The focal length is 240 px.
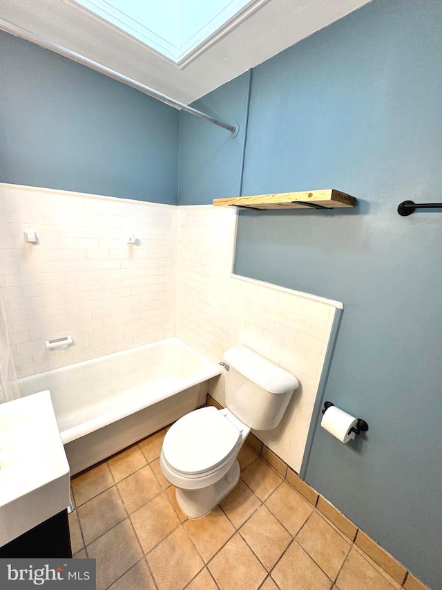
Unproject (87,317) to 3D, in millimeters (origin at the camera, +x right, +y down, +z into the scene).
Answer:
(-1065, 182, 1897)

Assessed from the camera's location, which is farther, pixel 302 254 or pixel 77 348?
pixel 77 348

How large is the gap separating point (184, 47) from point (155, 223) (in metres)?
1.12

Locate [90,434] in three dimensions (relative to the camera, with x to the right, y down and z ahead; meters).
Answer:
(-0.78, 0.84, 1.43)

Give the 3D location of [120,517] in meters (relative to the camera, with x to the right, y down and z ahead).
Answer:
(-0.56, 1.24, 1.33)

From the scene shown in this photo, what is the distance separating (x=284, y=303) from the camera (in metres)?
1.42

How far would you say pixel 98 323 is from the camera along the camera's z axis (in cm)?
196

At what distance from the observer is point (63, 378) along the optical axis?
5.98 ft

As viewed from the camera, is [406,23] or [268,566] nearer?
[406,23]

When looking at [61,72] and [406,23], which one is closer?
[406,23]

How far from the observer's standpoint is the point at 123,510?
137cm

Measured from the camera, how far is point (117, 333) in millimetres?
2088

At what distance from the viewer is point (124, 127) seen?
5.75 ft

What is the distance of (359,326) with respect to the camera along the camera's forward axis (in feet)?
3.74

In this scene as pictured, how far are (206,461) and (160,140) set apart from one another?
2.27 m

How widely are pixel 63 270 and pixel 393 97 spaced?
206 centimetres

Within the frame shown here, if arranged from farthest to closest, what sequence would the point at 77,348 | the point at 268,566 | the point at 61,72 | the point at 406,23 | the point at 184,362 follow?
the point at 184,362, the point at 77,348, the point at 61,72, the point at 268,566, the point at 406,23

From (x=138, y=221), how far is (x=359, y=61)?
1.64 meters

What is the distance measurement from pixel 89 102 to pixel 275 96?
3.98 ft

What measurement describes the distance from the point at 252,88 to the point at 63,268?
1708 mm

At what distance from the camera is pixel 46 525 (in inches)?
32.7

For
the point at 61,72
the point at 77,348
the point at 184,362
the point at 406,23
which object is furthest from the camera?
the point at 184,362

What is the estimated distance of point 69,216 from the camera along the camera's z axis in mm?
1658
